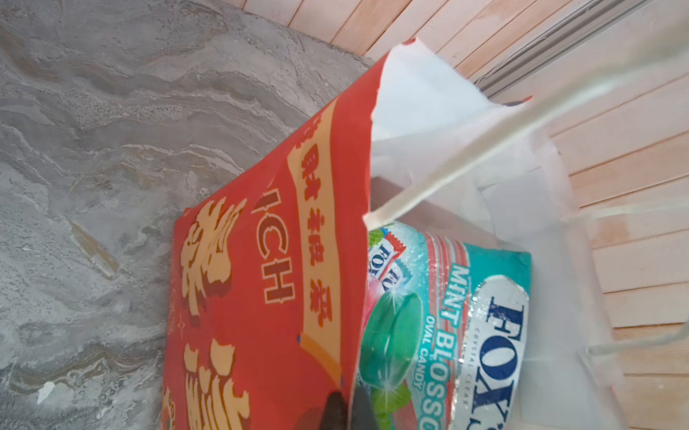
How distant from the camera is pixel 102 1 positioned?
332mm

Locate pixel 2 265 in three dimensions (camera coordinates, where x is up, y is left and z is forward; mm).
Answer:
(-32, 238, 242)

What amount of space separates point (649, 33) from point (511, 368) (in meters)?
0.590

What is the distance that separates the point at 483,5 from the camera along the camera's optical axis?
514mm

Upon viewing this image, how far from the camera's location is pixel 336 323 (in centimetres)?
9.3

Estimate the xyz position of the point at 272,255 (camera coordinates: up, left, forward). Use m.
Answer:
(-0.014, 0.026, 0.125)

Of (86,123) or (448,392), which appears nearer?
(448,392)

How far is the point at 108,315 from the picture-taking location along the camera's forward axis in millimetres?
269

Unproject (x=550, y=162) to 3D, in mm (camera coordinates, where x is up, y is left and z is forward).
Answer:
(28, -119, 199)

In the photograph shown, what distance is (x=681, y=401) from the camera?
1.615ft

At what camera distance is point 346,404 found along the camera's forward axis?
0.086 metres

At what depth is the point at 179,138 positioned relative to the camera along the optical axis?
13.38 inches

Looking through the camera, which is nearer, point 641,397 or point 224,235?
point 224,235

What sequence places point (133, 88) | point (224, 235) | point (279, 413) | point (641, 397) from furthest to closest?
1. point (641, 397)
2. point (133, 88)
3. point (224, 235)
4. point (279, 413)

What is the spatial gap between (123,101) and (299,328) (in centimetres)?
31.2

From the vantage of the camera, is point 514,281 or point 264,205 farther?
point 514,281

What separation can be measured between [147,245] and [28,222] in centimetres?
7.9

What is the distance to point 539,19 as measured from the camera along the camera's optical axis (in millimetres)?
566

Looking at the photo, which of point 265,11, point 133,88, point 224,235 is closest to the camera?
point 224,235

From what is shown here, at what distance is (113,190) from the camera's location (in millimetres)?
294

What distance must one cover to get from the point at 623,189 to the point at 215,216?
0.625 meters

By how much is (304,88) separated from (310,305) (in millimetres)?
401

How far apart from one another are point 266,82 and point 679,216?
0.603 m
